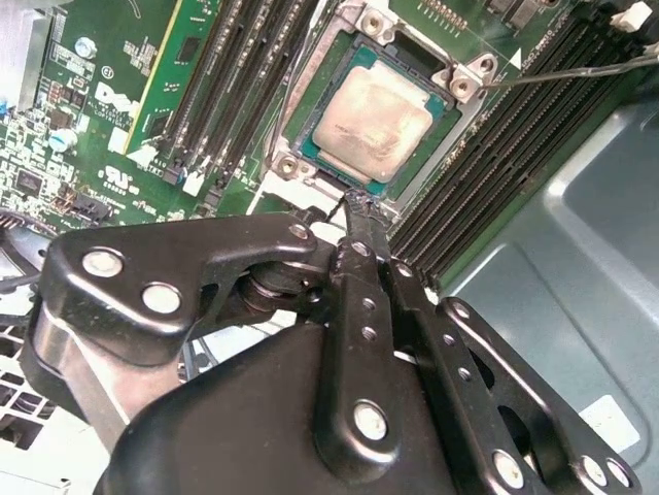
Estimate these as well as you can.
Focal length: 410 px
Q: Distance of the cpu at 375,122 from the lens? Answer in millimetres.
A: 178
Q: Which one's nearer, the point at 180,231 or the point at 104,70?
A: point at 180,231
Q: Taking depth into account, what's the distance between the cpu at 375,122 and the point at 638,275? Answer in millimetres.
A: 116
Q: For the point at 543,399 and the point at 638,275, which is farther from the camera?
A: point at 638,275
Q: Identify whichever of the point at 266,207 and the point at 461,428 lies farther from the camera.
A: point at 266,207
